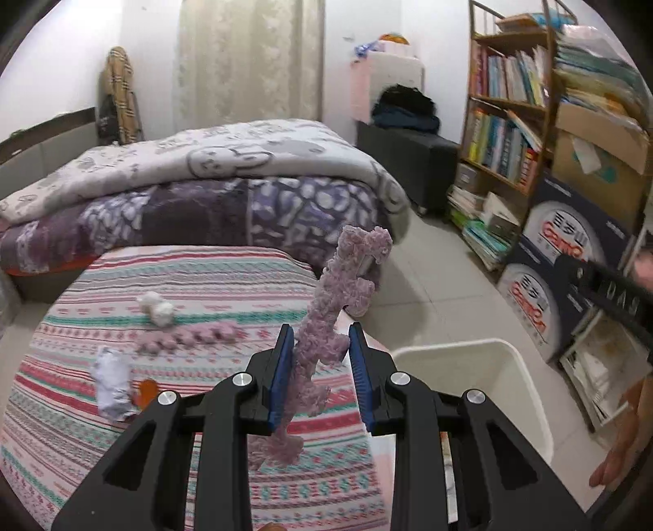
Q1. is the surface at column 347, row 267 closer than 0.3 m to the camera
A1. Yes

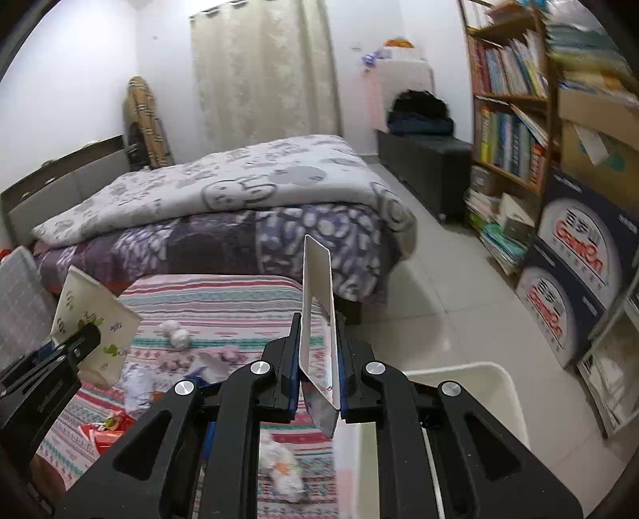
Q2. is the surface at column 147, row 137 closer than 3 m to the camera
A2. Yes

